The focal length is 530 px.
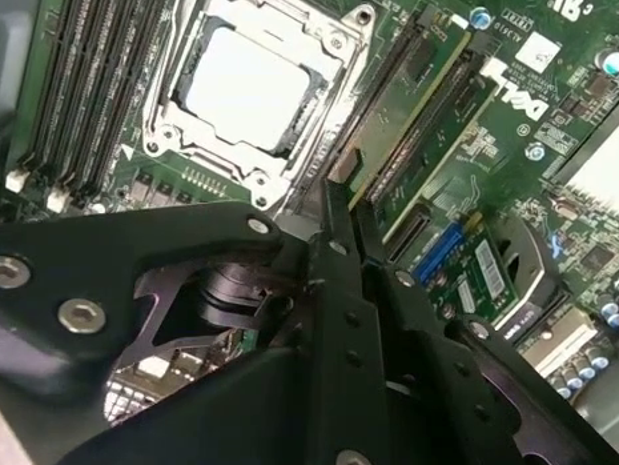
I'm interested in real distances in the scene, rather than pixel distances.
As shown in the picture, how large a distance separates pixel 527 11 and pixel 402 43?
48 millimetres

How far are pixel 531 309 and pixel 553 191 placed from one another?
0.075m

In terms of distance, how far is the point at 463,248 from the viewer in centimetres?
23.4

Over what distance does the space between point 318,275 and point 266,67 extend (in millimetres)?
127

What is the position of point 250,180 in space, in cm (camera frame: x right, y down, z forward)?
(-2.7, -2.4, 24.5)

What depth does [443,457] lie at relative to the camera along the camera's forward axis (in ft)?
0.258

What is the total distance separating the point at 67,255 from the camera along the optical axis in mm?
79

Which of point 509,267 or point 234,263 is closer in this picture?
point 234,263

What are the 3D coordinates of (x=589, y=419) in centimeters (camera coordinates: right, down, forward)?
(15.2, 10.2, 28.5)

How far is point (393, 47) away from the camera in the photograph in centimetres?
21.1

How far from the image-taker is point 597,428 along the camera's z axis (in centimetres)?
27.7

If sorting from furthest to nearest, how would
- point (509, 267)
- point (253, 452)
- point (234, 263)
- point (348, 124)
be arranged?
point (348, 124) > point (509, 267) > point (234, 263) > point (253, 452)

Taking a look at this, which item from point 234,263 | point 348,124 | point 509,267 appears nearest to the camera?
point 234,263

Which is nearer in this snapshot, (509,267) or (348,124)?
(509,267)

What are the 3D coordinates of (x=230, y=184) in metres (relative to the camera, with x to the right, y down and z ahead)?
(-0.037, -0.023, 0.249)

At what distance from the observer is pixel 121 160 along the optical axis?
0.812 ft

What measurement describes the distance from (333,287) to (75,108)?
182 millimetres

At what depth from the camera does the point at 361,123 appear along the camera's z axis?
8.95 inches

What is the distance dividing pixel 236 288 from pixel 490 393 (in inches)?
2.16

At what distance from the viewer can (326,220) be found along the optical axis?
14.3 centimetres

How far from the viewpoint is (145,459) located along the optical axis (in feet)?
0.196

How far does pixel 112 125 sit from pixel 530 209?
0.194 metres

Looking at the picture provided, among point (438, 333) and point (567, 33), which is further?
point (567, 33)
